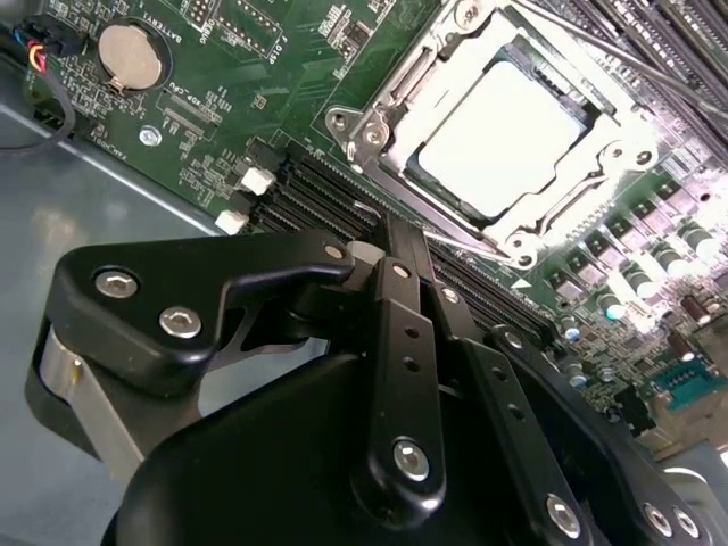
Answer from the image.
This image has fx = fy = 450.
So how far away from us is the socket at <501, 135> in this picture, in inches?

5.9

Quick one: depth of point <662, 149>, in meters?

0.158

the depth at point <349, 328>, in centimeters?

11.3

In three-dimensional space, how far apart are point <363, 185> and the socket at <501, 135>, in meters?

0.052

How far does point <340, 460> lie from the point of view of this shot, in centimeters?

6.6

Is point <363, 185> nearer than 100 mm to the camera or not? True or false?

False.

